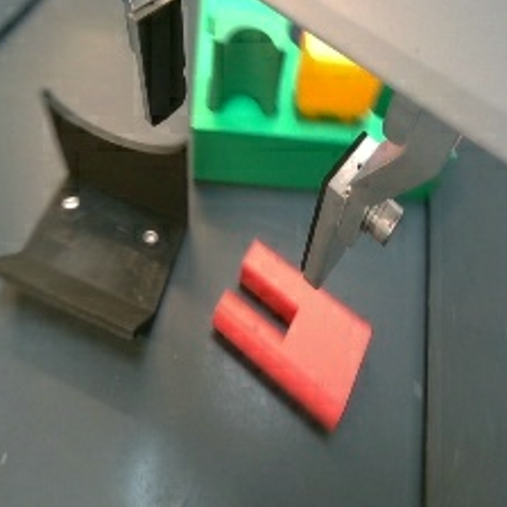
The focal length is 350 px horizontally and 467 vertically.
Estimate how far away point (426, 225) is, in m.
0.331
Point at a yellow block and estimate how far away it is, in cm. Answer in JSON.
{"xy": [329, 84], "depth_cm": 28.2}
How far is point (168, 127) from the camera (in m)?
0.368
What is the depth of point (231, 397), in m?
0.253
